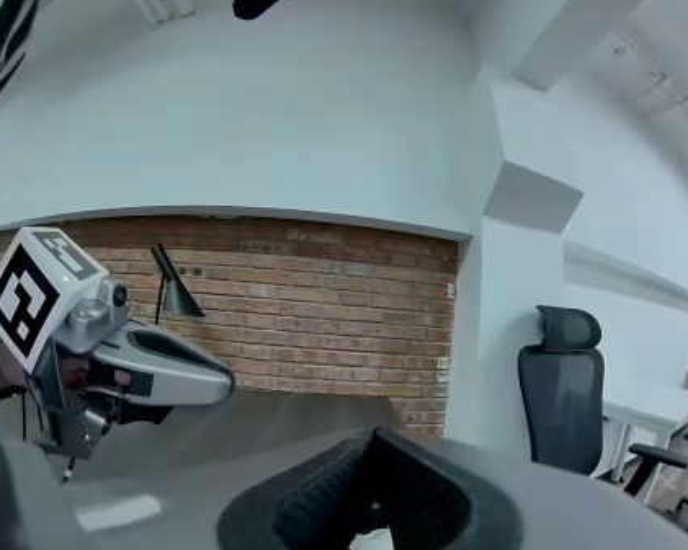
Which is at a greater distance from the camera, the spot at x=402, y=369 or the spot at x=535, y=423?

spot at x=402, y=369

Which one's nearer, the spot at x=523, y=265 or the spot at x=327, y=133?

spot at x=523, y=265

need distance the spot at x=402, y=369 to the spot at x=327, y=133
Use centimetres. A rough figure will do. Leave out the unit.

99

So how far away from us is the spot at x=541, y=131 in this picture in centimetres? A rough figure will do. Leave out the unit.

74

Depth of the spot at x=505, y=278 from the viewer in centimetres? A rough figure will do. Leave out the unit.

80

What's the distance between the spot at x=523, y=265 and the spot at x=492, y=154 in centimetres? A rough figure will do. Leave out the unit.

43

